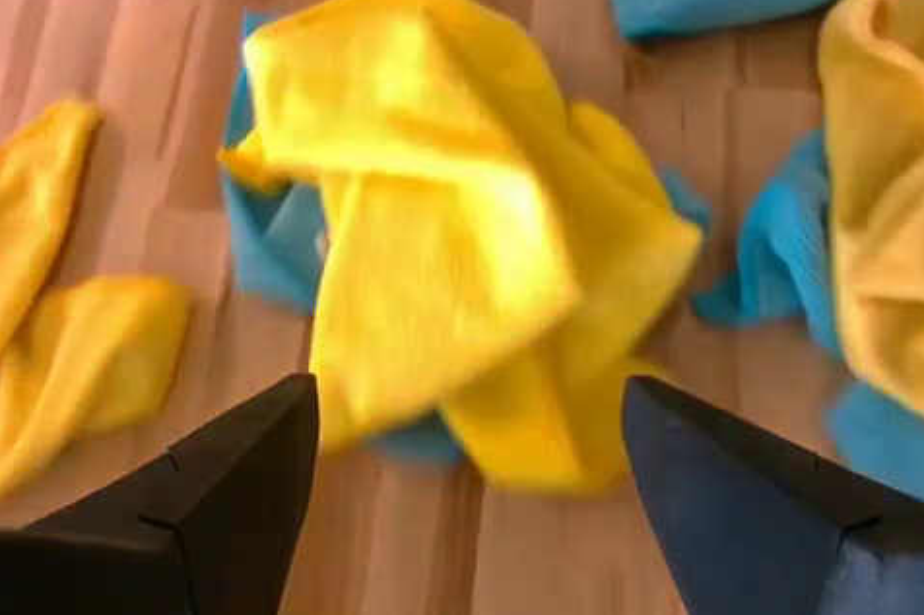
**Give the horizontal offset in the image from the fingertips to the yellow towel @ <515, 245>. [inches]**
Right 0.8 inches.

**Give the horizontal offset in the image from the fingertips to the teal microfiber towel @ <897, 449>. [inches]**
Right 6.3 inches.

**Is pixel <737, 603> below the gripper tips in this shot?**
Yes.

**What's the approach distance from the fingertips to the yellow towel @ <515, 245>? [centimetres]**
11.1 centimetres.

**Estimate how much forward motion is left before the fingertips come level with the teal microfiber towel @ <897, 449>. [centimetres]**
9.6 centimetres.

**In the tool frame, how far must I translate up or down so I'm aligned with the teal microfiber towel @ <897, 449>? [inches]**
Down 2.8 inches.

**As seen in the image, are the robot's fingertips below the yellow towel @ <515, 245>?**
Yes.

